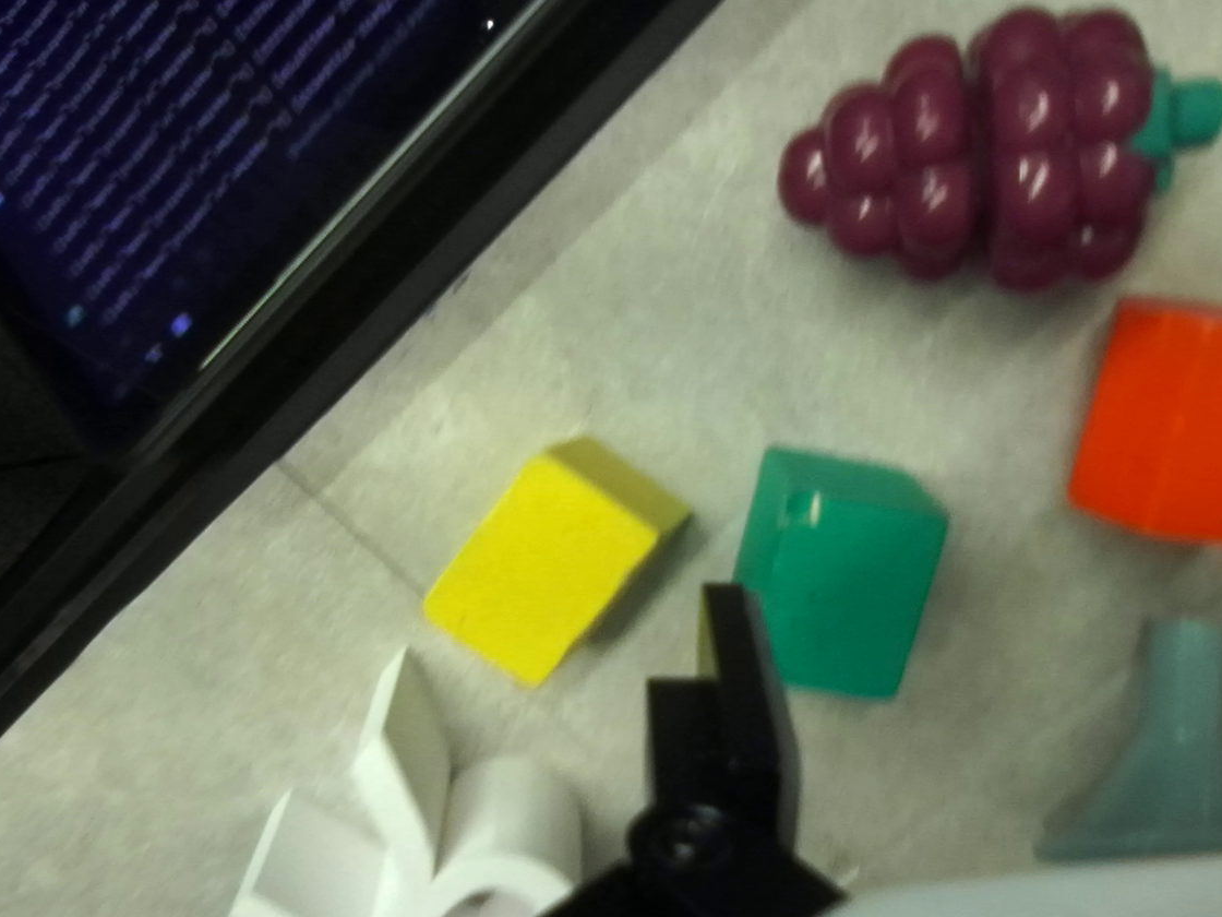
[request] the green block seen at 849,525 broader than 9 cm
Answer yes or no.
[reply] no
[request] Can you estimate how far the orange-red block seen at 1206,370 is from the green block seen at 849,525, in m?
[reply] approx. 0.070 m
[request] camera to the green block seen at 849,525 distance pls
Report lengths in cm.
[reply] approx. 22.4 cm
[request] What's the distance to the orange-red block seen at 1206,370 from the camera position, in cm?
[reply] approx. 21.3 cm
